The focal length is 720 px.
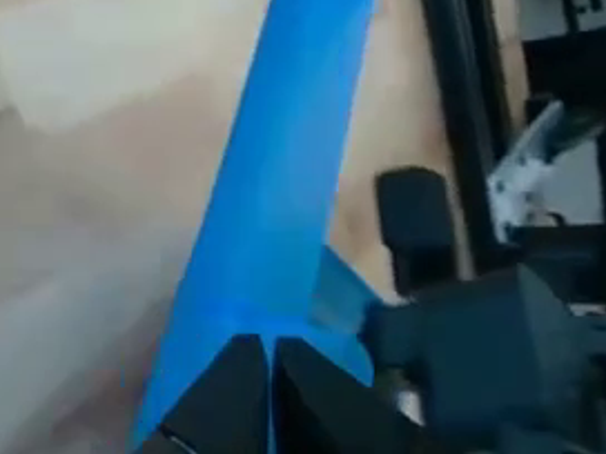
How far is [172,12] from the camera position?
0.903ft

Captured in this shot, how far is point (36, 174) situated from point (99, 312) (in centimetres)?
5.2

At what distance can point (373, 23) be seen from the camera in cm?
40.1

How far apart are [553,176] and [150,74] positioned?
1.245 feet

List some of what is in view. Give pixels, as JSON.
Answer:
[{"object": "thin blue lid", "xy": [261, 216]}]

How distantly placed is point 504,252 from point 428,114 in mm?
109

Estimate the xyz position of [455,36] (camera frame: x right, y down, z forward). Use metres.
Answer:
(0.091, -0.116, 0.460)

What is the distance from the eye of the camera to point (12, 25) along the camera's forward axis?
216 mm

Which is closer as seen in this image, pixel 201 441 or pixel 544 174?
pixel 201 441

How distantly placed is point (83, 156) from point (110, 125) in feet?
0.06

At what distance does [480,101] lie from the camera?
0.48 m

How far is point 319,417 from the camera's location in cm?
7.8

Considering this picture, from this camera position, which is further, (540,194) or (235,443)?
(540,194)

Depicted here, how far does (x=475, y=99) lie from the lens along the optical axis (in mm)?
478

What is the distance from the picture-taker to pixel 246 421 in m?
0.07

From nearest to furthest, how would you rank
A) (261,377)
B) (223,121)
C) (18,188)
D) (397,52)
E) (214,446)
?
(214,446) < (261,377) < (18,188) < (223,121) < (397,52)

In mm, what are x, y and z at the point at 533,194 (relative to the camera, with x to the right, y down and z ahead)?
(161, -23, 542)

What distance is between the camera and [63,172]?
0.23 meters
